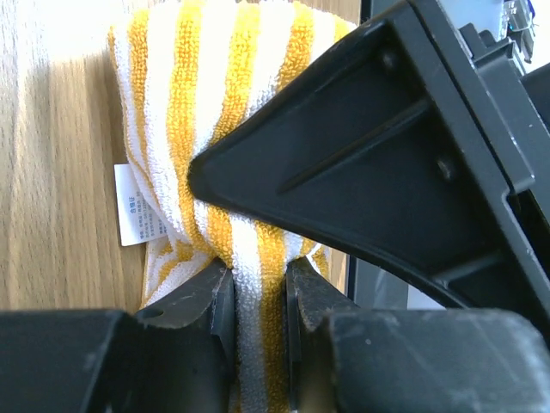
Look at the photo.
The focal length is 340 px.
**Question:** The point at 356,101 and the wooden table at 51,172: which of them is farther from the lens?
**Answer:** wooden table at 51,172

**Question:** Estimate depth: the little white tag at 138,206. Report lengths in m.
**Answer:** 0.146

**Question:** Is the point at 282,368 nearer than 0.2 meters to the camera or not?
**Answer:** yes

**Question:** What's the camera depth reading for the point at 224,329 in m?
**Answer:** 0.080

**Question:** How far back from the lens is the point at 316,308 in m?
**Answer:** 0.077

